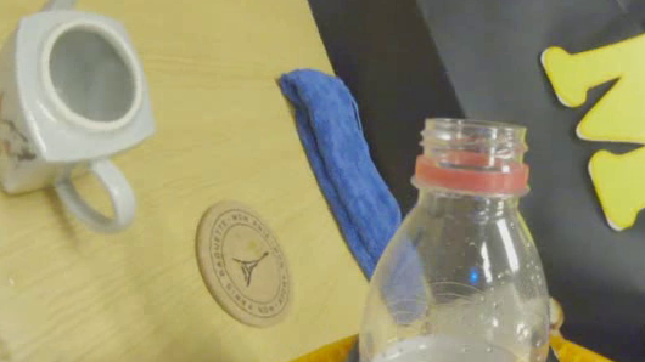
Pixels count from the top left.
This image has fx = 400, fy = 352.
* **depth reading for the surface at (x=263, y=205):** 0.33 m
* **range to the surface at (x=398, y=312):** 0.11 m
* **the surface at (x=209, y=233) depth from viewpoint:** 0.25 m
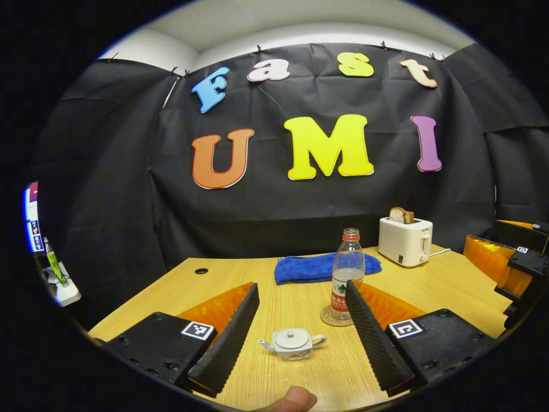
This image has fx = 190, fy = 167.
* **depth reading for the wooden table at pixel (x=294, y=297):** 0.42 m
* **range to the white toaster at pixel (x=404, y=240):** 0.45 m
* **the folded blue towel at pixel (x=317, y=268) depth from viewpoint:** 0.52 m
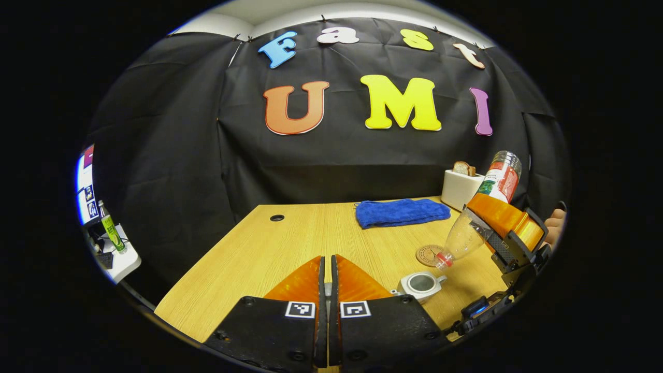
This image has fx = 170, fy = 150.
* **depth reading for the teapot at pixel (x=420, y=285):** 0.19 m
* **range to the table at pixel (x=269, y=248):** 0.37 m
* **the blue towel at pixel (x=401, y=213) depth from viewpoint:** 0.50 m
